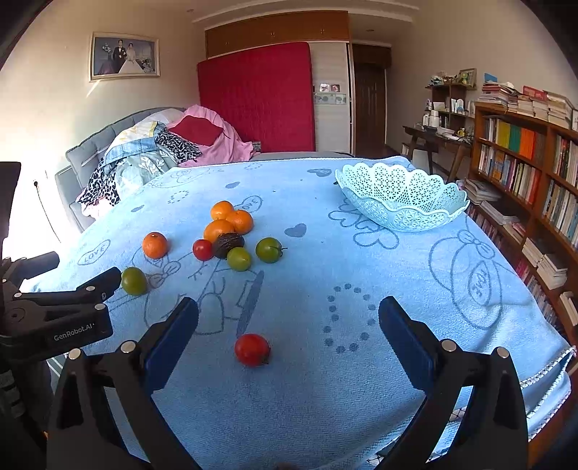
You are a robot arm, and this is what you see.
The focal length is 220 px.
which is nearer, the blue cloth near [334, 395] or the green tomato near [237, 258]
That would be the blue cloth.

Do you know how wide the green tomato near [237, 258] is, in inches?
It's about 1.1 inches across.

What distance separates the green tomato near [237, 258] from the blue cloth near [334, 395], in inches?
The distance is about 6.7 inches.

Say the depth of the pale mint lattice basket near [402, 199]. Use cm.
36.8 centimetres from the camera.

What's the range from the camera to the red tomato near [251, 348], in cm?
Maybe 14.9 centimetres.

